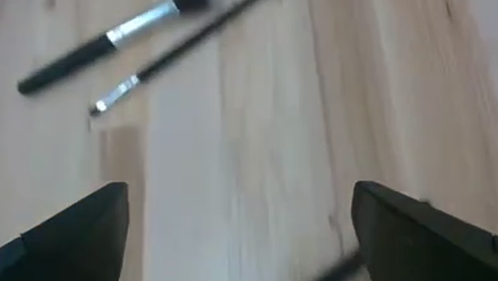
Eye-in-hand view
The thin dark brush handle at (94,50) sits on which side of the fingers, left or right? left
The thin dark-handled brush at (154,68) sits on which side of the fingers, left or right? left
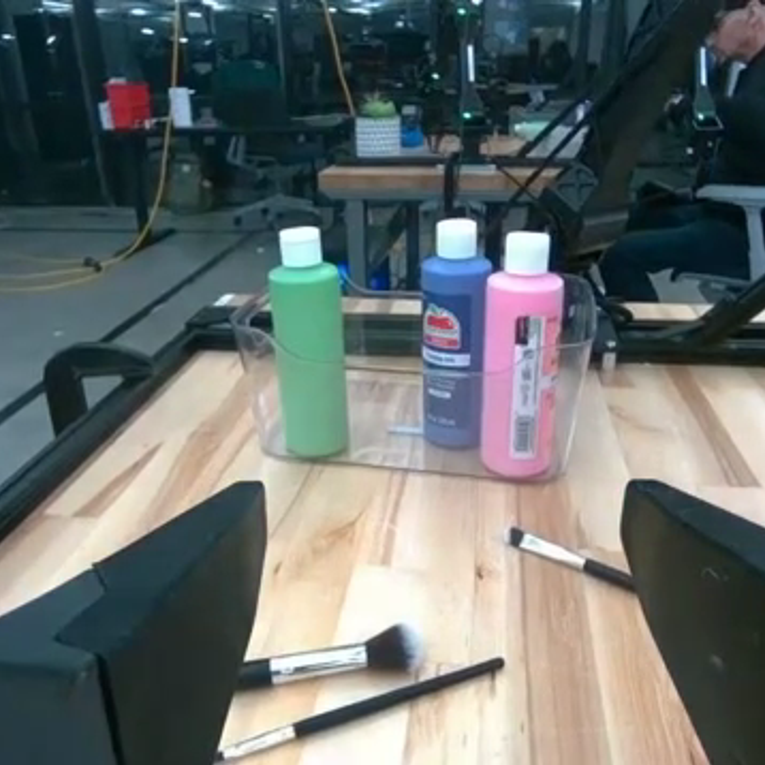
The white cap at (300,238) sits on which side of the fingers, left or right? left
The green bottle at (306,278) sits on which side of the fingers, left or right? left
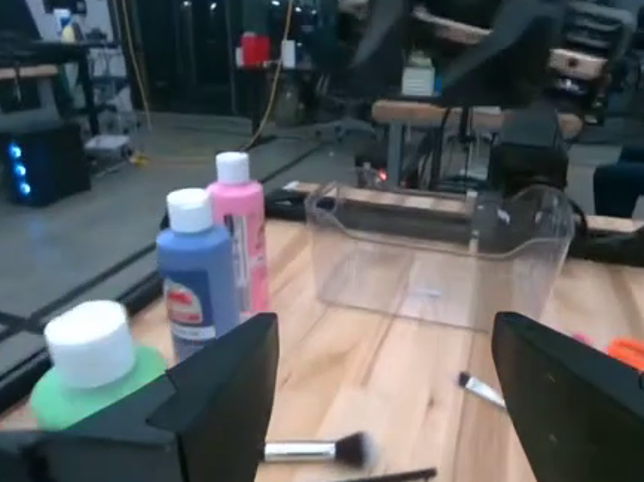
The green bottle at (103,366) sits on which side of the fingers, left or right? left
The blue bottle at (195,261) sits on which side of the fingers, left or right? left
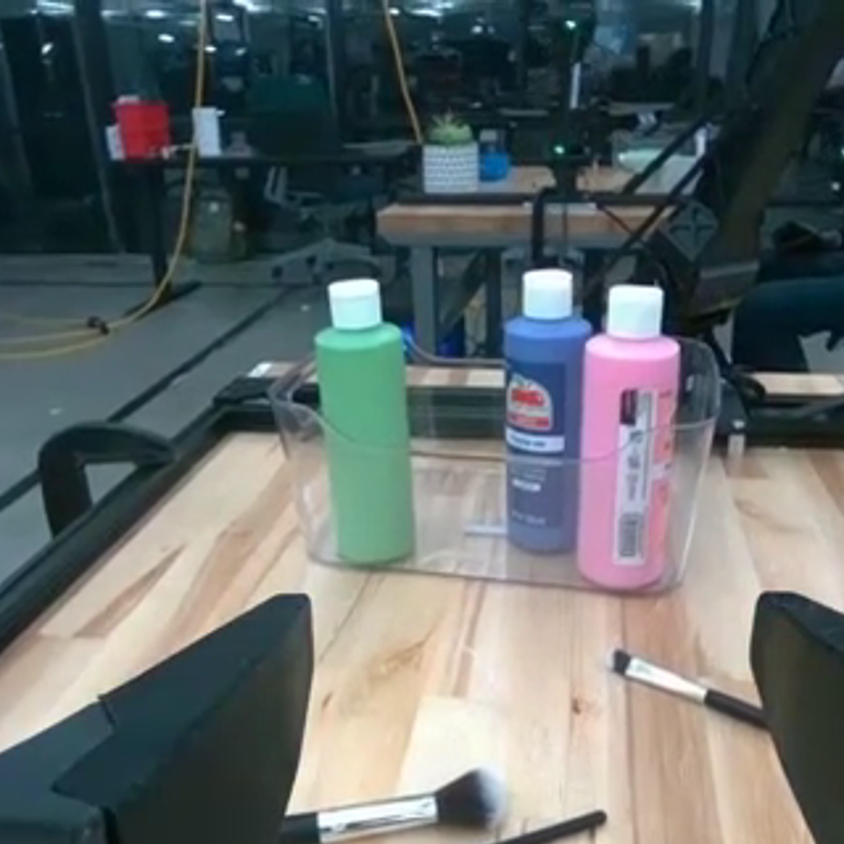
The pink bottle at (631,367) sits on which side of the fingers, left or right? right
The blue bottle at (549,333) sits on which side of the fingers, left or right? right
